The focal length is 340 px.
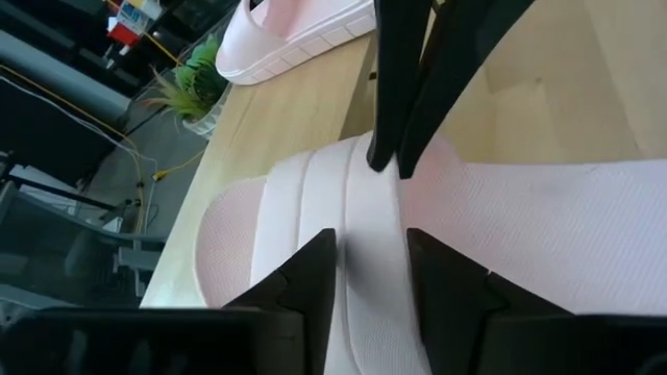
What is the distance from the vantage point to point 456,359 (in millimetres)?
74

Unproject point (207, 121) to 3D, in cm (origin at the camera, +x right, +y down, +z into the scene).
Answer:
(-17.8, -9.8, 46.7)

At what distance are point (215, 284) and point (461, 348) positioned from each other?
120 millimetres

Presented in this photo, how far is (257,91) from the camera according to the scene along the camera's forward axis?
0.34 meters

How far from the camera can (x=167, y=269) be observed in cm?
31.3

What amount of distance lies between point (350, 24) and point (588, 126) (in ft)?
0.69

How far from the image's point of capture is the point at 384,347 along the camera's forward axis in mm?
99

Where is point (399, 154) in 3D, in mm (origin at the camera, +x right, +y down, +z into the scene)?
(19, -11, 99)

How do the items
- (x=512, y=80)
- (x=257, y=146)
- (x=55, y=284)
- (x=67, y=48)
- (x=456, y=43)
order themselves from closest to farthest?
(x=456, y=43) → (x=257, y=146) → (x=512, y=80) → (x=55, y=284) → (x=67, y=48)

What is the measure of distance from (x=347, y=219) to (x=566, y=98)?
0.28m

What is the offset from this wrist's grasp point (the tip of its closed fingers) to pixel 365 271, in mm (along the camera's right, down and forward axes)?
(-1, 6, -4)

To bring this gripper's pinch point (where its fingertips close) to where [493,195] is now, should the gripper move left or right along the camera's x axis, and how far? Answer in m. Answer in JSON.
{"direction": "right", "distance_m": 0.051}

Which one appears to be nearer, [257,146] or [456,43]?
[456,43]

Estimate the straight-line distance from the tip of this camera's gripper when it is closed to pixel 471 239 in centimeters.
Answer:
4.5

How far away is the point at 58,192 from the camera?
3150 mm

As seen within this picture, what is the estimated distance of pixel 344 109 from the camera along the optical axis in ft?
0.80

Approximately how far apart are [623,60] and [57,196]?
13.711 ft

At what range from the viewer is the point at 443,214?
13.0 cm

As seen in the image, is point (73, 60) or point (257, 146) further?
point (73, 60)

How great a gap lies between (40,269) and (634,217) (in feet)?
4.52

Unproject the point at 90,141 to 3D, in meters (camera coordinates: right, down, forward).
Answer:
(-3.003, -0.618, 4.080)

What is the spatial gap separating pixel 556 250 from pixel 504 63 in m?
0.29

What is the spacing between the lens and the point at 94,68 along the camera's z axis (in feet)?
13.53

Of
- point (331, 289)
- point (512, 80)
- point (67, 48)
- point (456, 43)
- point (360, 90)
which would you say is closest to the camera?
point (456, 43)

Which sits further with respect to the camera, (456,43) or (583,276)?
(583,276)

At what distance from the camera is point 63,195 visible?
317.5cm

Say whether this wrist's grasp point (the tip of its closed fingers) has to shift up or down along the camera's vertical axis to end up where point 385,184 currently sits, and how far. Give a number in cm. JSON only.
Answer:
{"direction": "up", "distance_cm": 2.1}
